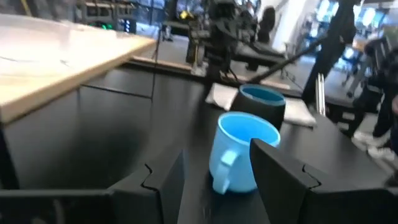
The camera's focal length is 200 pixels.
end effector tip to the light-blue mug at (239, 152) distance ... 15.0 cm
